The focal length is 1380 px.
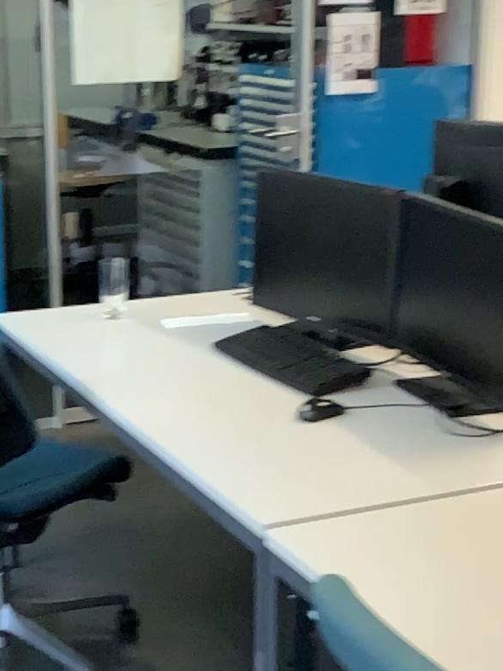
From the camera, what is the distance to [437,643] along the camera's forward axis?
1.88 m

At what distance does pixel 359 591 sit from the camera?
2.03 meters

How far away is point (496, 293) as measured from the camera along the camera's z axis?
9.16ft

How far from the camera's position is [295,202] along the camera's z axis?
11.4ft

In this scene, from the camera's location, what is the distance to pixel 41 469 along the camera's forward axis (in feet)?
10.4

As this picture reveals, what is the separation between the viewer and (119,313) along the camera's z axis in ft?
12.3

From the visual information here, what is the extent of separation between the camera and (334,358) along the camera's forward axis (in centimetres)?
312

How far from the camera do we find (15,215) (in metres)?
4.83
